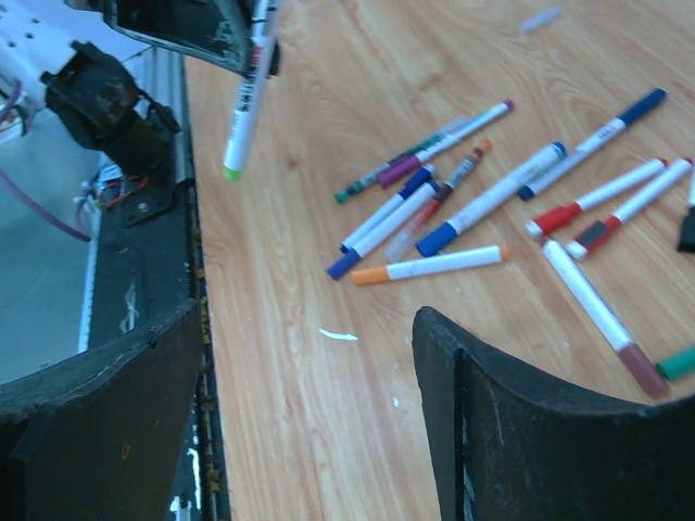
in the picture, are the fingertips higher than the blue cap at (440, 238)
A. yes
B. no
B. no
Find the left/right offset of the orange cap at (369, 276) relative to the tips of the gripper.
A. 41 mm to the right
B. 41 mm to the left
A. 41 mm to the right
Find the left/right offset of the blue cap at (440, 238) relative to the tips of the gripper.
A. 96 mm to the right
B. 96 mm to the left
A. 96 mm to the right
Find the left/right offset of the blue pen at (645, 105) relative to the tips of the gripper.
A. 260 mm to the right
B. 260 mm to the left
A. 260 mm to the right
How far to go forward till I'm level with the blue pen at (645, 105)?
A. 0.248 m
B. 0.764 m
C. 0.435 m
A. 0.248 m
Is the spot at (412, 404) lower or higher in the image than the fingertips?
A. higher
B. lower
B. lower
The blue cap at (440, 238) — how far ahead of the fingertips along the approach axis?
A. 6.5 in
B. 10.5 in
A. 6.5 in
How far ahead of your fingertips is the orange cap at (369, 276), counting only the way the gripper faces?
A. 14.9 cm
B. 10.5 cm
A. 14.9 cm
